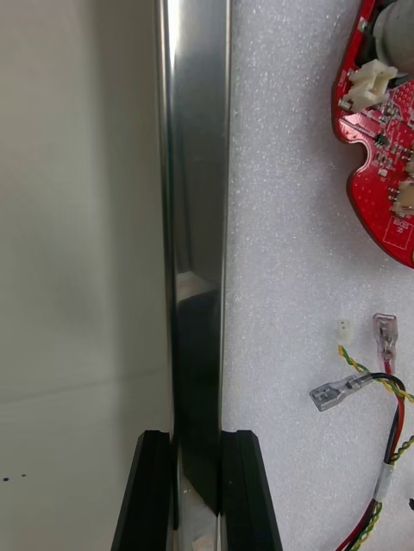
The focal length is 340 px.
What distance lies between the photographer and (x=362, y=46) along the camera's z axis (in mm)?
104

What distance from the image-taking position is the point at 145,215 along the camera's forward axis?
10.3cm

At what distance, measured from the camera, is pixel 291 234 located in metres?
0.124

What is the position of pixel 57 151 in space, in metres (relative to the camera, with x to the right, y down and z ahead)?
(-0.038, -0.033, 0.090)

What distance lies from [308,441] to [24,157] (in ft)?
0.569

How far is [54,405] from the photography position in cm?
11.6

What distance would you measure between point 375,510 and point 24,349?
8.62 inches

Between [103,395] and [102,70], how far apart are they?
10.2 cm

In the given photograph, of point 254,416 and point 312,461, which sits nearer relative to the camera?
point 254,416

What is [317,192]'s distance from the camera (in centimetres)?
12.1

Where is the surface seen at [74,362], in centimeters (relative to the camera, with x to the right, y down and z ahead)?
(-4.1, 2.9, 11.2)

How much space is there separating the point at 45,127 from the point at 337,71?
92 mm

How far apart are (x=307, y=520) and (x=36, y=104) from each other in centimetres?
23.1

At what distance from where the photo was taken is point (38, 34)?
8.0cm

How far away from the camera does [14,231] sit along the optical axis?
94mm

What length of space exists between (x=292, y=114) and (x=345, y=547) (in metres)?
0.253

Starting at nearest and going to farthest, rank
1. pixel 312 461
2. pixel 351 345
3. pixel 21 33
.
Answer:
pixel 21 33, pixel 351 345, pixel 312 461

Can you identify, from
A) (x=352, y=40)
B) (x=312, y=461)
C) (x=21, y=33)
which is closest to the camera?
(x=21, y=33)

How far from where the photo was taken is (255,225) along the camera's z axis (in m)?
0.119

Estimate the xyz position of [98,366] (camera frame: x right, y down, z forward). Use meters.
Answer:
(-0.034, 0.031, 0.115)

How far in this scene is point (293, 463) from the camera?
17.4 cm

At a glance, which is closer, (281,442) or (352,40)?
(352,40)
